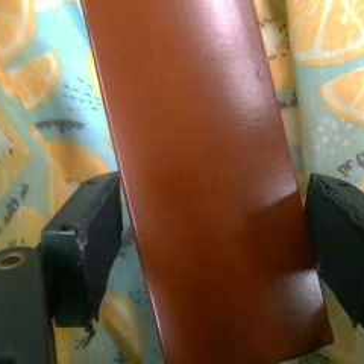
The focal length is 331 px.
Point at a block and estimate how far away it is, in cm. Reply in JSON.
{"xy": [200, 152], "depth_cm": 8.3}
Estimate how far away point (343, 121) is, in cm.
9.9
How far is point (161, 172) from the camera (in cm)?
8.3
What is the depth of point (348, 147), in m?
0.097
